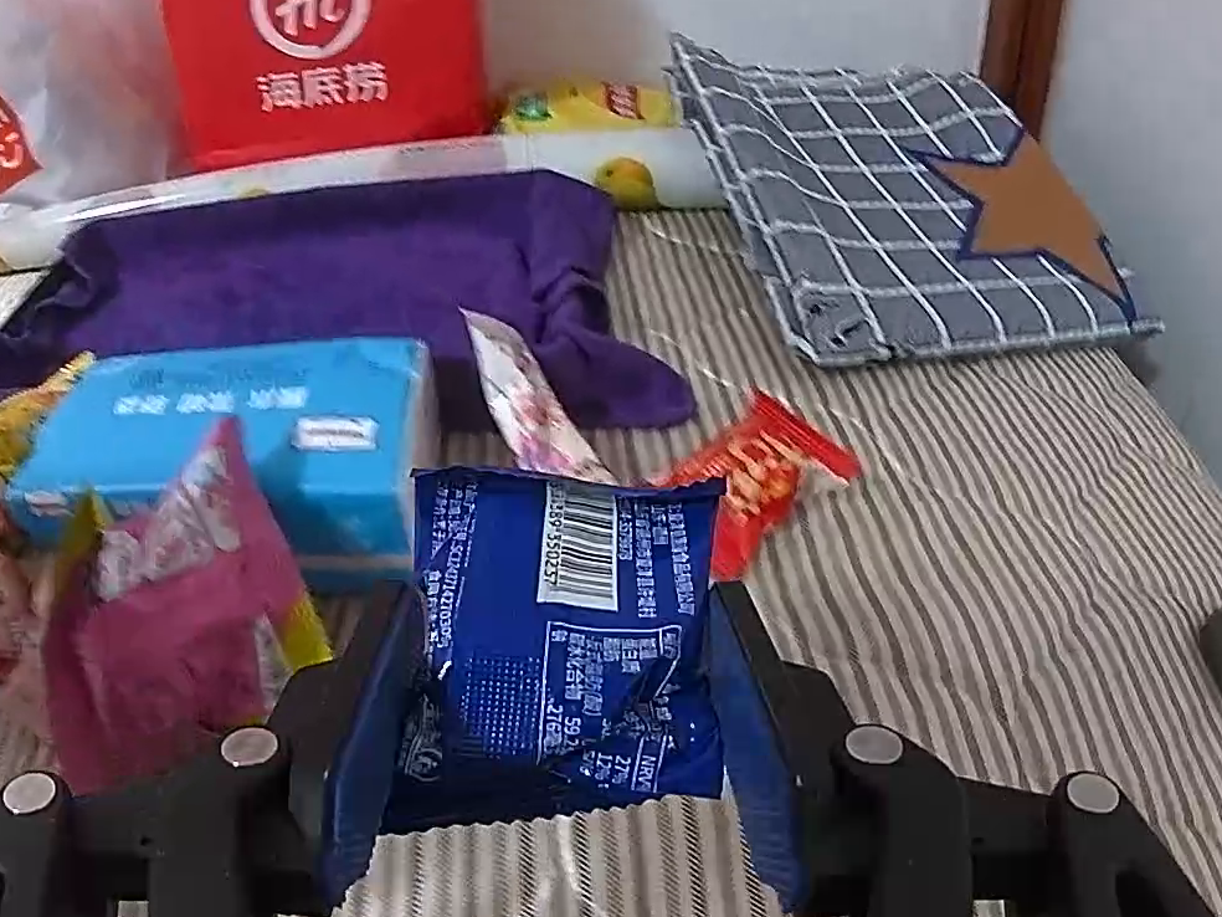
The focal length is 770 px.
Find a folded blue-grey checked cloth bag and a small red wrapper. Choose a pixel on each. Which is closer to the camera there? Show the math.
Folded blue-grey checked cloth bag: at (869, 177), depth ≈ 45.7 cm
Small red wrapper: at (759, 476), depth ≈ 27.4 cm
Depths: 27.4 < 45.7
Closer: small red wrapper
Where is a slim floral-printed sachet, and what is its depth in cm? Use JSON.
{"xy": [520, 399], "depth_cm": 28.0}
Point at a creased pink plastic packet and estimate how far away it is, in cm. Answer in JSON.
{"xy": [174, 638], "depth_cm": 18.0}
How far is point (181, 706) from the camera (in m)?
0.185
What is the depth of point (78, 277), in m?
0.435
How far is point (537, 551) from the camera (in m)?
0.115
